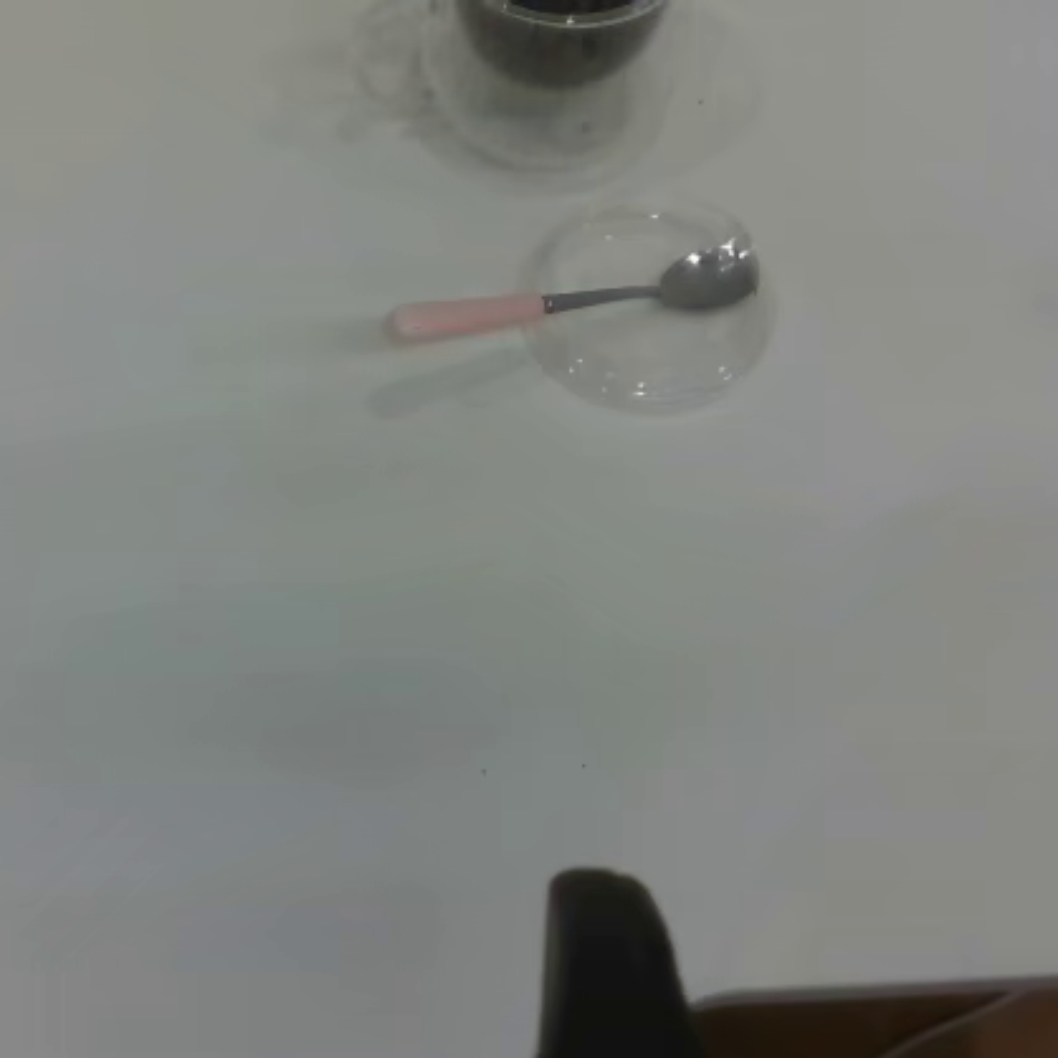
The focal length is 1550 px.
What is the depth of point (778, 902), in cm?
47.4
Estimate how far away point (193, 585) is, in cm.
51.9
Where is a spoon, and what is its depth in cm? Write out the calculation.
Position in the image: (720, 277)
Opposite edges: (400, 338), (758, 268)
Span in pixels = sqrt((758 - 400)^2 + (338 - 268)^2) = 365 px
Actual span ≈ 13.2 cm
Distance = focal length * actual span / span in pixels = 1550 * 13.2 / 365 = 56.1 cm
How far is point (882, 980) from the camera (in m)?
0.464
